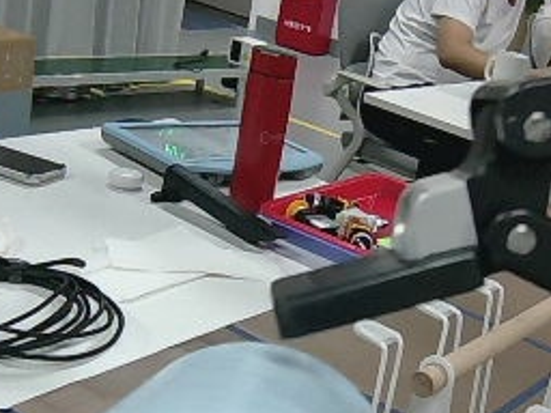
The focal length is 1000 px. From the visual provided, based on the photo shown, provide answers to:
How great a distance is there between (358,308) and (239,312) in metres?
0.925

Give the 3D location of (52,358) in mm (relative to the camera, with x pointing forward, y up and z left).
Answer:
(924, -140, 204)

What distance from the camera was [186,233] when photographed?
1277 mm

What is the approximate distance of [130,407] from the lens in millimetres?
170

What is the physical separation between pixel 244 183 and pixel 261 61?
0.559ft

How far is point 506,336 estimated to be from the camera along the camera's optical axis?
54.0 centimetres

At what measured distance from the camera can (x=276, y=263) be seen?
4.060 ft

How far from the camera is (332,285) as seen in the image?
170mm

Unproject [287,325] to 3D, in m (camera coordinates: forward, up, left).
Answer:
(0.169, -0.020, -0.002)

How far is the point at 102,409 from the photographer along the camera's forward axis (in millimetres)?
721

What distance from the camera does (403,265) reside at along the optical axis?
0.170m

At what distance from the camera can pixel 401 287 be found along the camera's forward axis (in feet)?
0.553

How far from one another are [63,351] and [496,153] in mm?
821

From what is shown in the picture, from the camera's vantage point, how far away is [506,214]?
0.552 ft

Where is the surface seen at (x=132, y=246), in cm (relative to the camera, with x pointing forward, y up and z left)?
(120.8, -4.8, 17.0)
